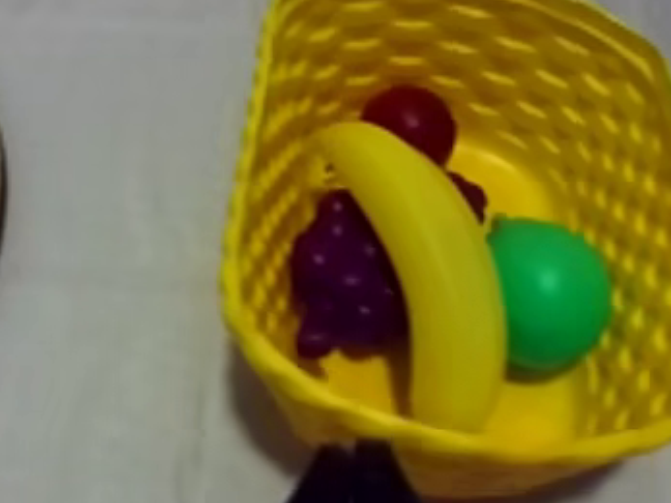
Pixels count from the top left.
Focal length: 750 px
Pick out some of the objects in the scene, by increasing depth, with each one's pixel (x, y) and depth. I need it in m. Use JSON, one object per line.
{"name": "yellow toy banana", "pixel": [437, 248], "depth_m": 0.268}
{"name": "green toy fruit", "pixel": [557, 291], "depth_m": 0.291}
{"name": "red toy fruit", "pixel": [418, 117], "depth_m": 0.340}

